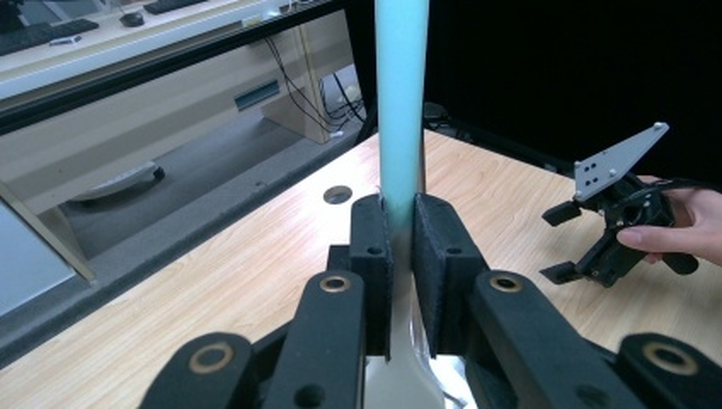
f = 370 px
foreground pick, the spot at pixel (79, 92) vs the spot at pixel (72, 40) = The spot at pixel (79, 92).
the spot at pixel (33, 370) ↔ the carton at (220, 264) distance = No carton visible.
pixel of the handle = (401, 103)
